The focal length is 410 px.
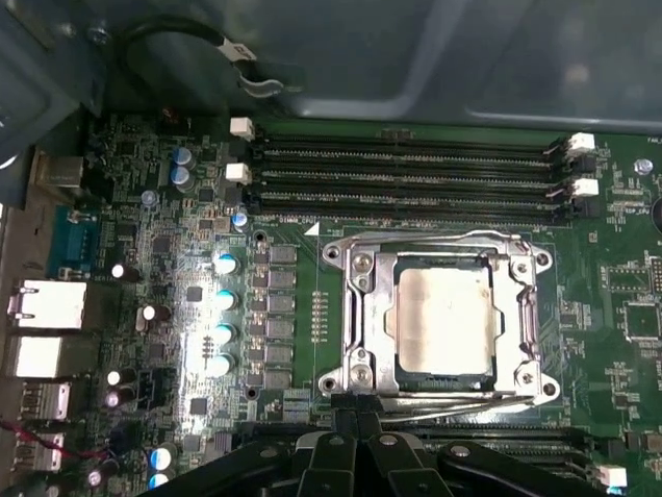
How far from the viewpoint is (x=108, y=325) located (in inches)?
6.71

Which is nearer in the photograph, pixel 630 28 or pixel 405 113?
pixel 630 28

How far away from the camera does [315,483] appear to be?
8.7cm

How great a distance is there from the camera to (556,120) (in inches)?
7.57

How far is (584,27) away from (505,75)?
3.1cm

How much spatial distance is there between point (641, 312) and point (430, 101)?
0.14 meters

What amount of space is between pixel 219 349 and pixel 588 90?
18.9 cm

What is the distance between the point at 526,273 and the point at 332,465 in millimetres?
125

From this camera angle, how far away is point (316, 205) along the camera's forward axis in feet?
0.61

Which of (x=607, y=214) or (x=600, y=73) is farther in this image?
(x=607, y=214)

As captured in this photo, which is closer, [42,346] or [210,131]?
[42,346]

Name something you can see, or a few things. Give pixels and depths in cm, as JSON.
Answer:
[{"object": "motherboard", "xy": [174, 311], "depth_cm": 17.7}, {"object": "cpu", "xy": [442, 318], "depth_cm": 17.3}]

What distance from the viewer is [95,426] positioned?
16.7 centimetres

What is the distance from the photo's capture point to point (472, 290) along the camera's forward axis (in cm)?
17.6

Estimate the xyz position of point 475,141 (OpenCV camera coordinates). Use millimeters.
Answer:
(68, -50, 193)

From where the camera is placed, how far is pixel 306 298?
180mm

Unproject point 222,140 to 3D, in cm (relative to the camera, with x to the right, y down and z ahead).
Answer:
(-5.1, -5.0, 19.2)

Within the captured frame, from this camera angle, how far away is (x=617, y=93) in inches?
6.72
